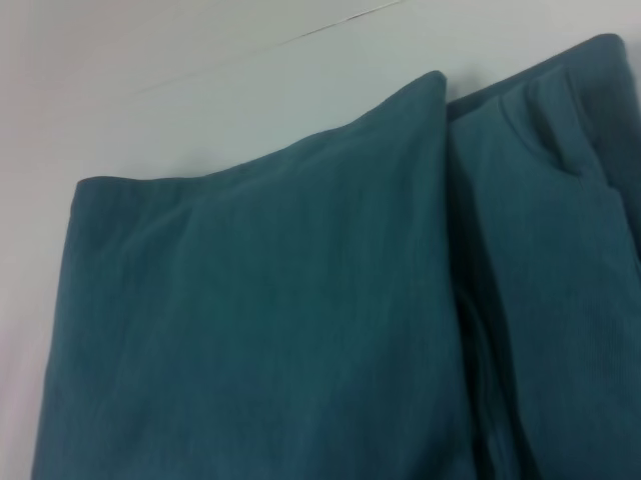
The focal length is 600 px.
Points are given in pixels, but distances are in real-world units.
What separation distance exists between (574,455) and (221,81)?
0.289 meters

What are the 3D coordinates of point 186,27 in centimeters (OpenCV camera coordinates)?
(-9.7, -15.0, 42.5)

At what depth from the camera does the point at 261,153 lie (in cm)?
32.8

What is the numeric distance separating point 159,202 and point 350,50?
134mm

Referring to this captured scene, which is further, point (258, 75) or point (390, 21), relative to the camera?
point (258, 75)

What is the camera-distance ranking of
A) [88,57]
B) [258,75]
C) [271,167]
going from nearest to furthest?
[271,167], [258,75], [88,57]

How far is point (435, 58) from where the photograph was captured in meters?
0.285

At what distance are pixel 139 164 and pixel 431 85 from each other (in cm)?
21.0

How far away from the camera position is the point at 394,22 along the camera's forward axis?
1.016 ft

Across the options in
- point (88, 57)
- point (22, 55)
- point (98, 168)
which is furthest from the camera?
point (22, 55)

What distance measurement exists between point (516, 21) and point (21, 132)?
0.415 m

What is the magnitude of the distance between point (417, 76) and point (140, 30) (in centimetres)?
26.6

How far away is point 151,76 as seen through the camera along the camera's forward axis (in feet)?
1.398

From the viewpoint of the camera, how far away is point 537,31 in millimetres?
259

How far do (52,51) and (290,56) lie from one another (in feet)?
0.985

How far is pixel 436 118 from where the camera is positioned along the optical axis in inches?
9.96

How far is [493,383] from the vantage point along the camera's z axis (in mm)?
205

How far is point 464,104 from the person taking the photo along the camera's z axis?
26.0 centimetres

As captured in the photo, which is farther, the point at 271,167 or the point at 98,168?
the point at 98,168

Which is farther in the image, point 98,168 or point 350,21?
point 98,168

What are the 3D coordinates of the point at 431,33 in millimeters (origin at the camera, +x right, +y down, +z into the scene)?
(50, -101, 293)

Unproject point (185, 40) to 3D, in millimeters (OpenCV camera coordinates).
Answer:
(-96, -139, 419)

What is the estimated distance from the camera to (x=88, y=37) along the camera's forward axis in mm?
509
